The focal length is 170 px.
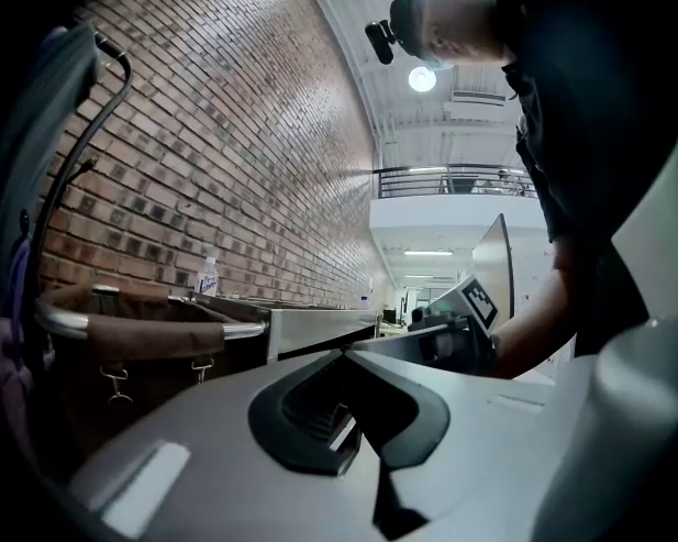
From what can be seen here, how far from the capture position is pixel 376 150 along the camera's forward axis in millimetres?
3579

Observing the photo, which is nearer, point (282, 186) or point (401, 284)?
point (282, 186)

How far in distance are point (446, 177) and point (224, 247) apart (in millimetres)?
3812

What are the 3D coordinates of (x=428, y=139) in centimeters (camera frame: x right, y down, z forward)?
(240.6, -360.9, 349.4)

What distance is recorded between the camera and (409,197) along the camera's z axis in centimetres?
274.5

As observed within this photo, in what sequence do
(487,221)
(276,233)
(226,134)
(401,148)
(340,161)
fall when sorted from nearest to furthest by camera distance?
(226,134), (276,233), (340,161), (487,221), (401,148)

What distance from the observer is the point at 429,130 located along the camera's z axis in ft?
10.720

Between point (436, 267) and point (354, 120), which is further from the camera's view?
point (436, 267)

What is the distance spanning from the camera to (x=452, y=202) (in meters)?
2.408

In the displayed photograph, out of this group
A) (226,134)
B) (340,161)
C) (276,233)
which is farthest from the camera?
(340,161)

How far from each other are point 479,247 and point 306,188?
1.788 m

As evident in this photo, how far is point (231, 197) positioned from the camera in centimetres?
60.8

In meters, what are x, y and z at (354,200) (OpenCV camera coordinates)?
(0.204, -0.945, 2.123)

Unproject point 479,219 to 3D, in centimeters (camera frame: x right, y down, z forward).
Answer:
(230.5, -85.6, 217.6)

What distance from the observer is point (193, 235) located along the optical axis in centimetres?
48.0

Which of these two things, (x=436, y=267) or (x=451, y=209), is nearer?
(x=451, y=209)

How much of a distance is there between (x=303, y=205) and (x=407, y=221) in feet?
7.117

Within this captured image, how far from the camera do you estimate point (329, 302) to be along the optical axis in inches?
59.27

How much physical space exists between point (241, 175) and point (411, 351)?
0.879 meters

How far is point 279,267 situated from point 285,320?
685mm

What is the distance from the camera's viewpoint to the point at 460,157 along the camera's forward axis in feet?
11.906

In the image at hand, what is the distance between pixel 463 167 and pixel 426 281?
10.634 ft

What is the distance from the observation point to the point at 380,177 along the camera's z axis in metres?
3.271
